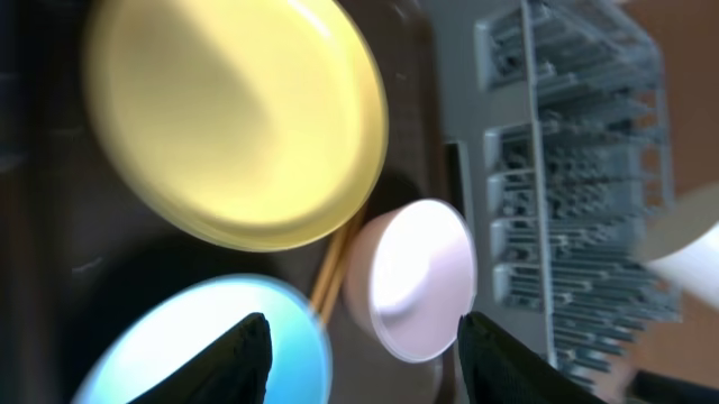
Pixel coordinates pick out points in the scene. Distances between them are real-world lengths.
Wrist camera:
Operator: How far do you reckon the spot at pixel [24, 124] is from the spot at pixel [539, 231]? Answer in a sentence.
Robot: As the crow flies, the spot at pixel [24, 124] to the spot at pixel [539, 231] is 13.0 inches.
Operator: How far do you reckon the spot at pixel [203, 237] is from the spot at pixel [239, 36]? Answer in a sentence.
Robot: As the crow flies, the spot at pixel [203, 237] to the spot at pixel [239, 36] is 5.1 inches.
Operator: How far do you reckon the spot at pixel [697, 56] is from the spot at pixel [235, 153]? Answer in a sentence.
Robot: As the crow flies, the spot at pixel [697, 56] to the spot at pixel [235, 153] is 35.1 inches.
